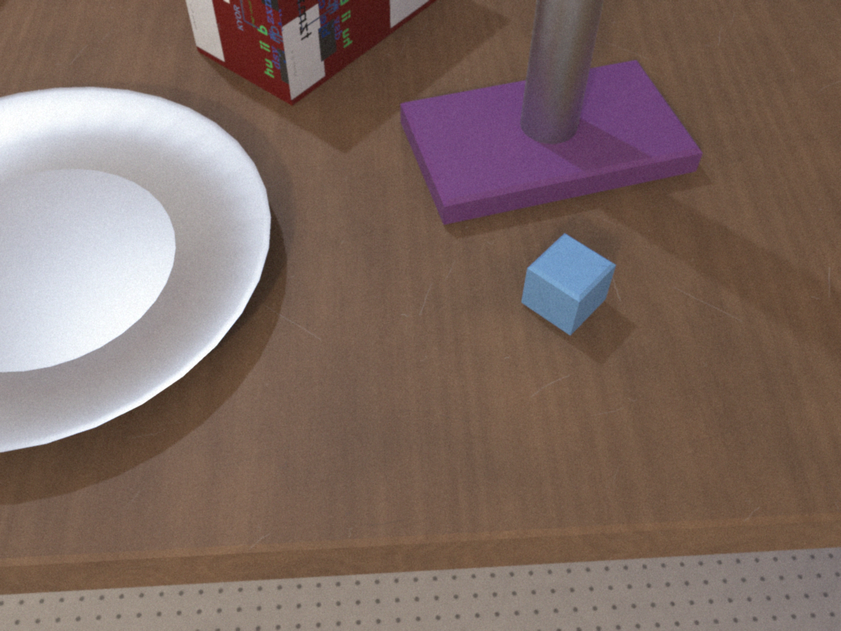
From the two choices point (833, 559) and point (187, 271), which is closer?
point (187, 271)

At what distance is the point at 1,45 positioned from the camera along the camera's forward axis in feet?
1.425

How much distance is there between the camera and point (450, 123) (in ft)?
1.247

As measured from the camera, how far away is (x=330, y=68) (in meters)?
0.416

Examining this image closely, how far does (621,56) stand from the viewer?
1.425ft

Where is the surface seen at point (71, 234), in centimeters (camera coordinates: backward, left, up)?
(-35.3, 14.5, 3.4)

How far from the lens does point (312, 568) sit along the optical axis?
0.965 feet

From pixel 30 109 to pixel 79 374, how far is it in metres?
0.147

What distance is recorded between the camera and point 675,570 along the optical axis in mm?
909

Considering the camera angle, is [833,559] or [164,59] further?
[833,559]

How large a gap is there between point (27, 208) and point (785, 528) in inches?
12.71

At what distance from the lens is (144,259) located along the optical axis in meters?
0.345

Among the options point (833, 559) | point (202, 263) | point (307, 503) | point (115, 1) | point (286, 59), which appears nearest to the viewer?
point (307, 503)

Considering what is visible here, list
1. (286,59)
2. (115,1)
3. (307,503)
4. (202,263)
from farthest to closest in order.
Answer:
(115,1), (286,59), (202,263), (307,503)

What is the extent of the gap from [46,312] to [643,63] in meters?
0.305

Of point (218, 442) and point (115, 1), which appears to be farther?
point (115, 1)

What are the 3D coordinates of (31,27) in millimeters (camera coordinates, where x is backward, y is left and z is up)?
(-443, 203, 150)

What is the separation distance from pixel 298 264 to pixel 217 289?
39 mm

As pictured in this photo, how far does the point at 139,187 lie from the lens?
0.369 metres

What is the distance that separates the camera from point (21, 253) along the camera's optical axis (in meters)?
0.346

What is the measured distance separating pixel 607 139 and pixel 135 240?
0.207 meters

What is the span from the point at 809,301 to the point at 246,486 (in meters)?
0.231

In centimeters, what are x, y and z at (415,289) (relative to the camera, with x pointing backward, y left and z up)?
(-34.3, 0.2, 1.1)
